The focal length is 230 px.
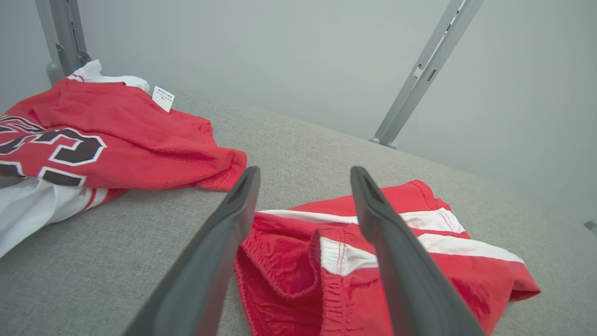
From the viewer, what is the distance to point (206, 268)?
62 mm

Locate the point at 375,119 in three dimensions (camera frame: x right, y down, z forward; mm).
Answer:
(257, -137, 756)

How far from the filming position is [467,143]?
2.580 ft

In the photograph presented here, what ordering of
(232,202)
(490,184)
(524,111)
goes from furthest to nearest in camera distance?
(524,111)
(490,184)
(232,202)

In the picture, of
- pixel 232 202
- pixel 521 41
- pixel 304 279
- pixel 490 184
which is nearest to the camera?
pixel 232 202

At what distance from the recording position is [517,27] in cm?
57.4

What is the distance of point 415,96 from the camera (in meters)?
0.70

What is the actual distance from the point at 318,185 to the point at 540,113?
0.88 metres

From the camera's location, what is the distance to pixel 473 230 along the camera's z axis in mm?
328

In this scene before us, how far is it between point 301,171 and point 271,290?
16.7 centimetres

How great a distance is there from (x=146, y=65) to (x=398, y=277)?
87.0 centimetres

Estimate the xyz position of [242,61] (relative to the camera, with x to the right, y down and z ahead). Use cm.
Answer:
(-16.5, -29.6, 67.2)

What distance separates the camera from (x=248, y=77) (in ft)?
2.29

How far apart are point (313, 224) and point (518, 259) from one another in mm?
257

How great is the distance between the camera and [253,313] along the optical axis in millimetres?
170

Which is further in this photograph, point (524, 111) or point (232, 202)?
point (524, 111)

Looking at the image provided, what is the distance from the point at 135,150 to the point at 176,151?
0.04 m

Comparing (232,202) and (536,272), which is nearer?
(232,202)

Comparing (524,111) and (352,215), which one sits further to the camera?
(524,111)

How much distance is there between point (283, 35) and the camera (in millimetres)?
624

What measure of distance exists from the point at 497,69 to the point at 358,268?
2.598 ft

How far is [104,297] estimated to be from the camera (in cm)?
16.1

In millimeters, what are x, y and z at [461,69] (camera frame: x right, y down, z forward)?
(477, -267, 647)
